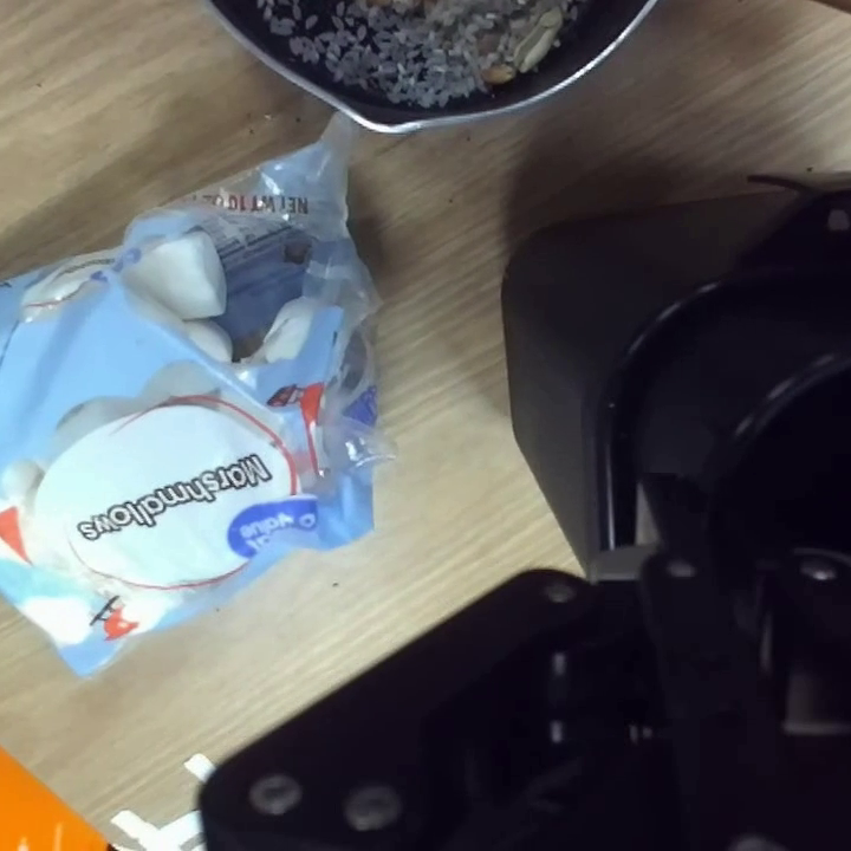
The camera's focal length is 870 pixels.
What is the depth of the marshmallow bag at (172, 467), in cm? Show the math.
Actual size ~ 13.0 cm
Endpoints: (81, 255), (229, 597)
Apparent size = sqrt((229 - 81)**2 + (597 - 255)**2) = 373 px
Depth = focal length * actual size / apparent size = 870 * 13.0 / 373 = 30.3 cm
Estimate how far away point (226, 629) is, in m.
0.393
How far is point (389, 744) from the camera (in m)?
0.090
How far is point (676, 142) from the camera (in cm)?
35.3
